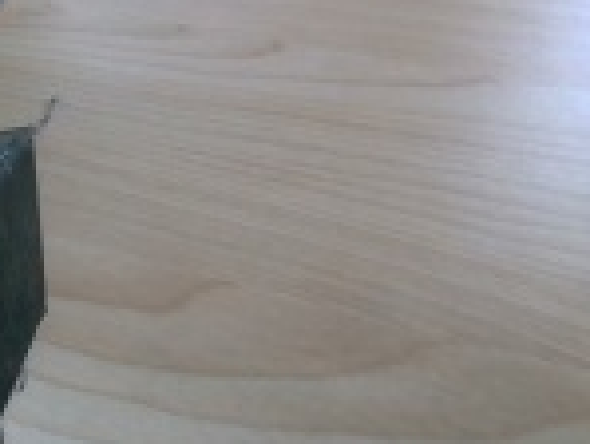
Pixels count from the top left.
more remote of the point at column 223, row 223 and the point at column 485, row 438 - The point at column 223, row 223
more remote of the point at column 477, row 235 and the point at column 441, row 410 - The point at column 477, row 235
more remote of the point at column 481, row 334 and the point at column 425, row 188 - The point at column 425, row 188
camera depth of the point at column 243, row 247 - 215 millimetres
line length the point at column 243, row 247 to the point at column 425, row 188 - 51 millimetres
